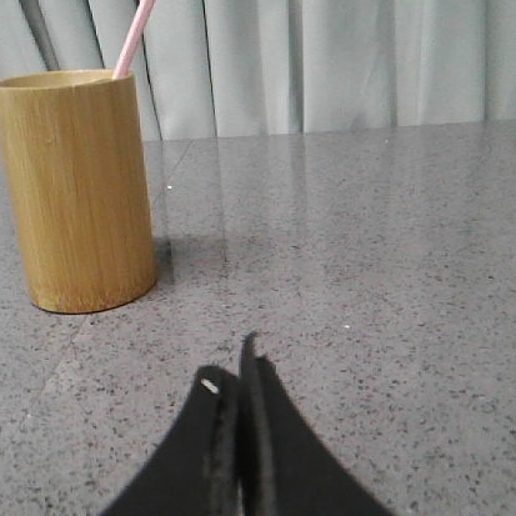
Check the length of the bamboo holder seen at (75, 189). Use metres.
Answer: Around 0.150 m
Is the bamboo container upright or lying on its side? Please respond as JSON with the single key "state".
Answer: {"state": "upright"}
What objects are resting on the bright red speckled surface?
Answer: The speckled surface is grey, not red.
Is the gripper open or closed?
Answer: The gripper is closed.
